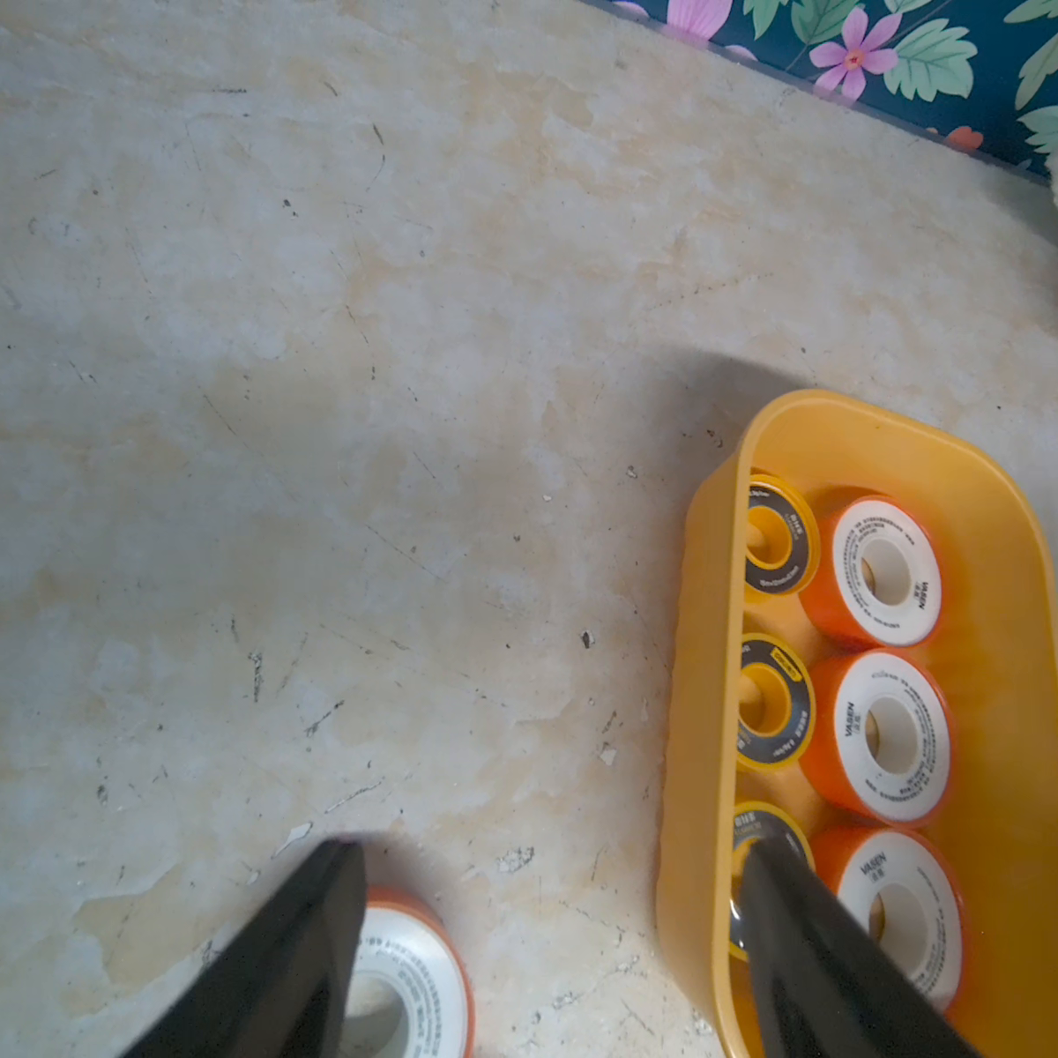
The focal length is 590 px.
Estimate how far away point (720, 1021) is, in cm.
17.1
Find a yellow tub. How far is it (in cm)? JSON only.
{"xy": [1005, 831], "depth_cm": 24.4}
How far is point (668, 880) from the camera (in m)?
0.221
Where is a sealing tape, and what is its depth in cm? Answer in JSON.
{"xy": [869, 600], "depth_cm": 27.0}
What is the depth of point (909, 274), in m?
0.395
